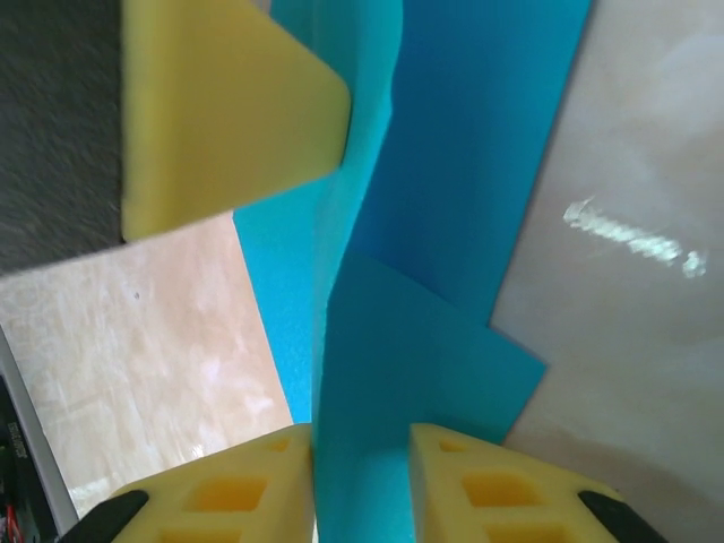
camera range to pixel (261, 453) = 3.0 inches
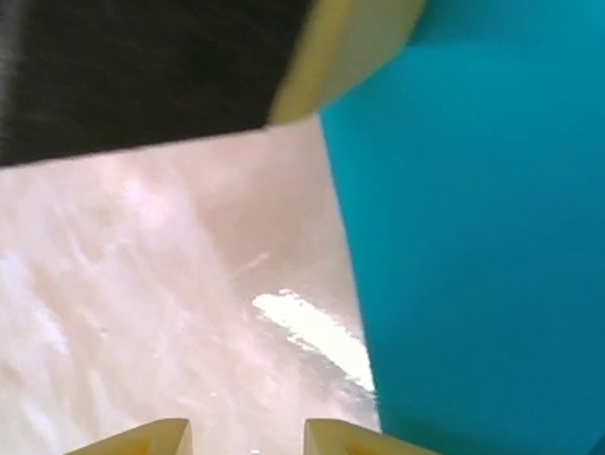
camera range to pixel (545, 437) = 3.9 inches
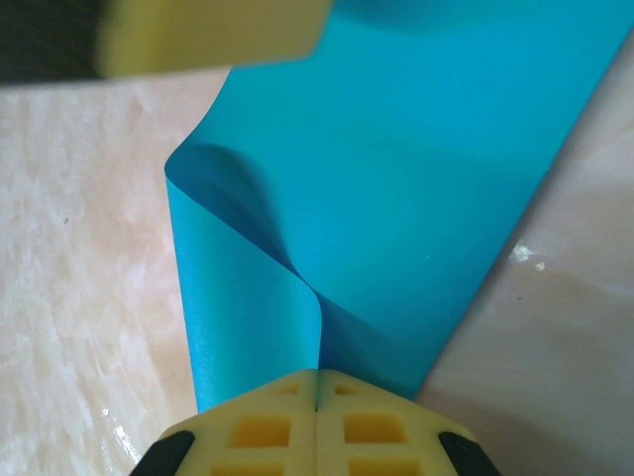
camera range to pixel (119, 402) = 5.9 inches
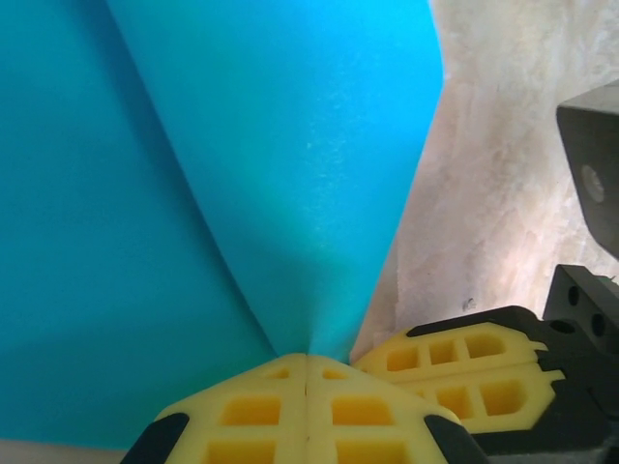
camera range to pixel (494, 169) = 6.4 inches
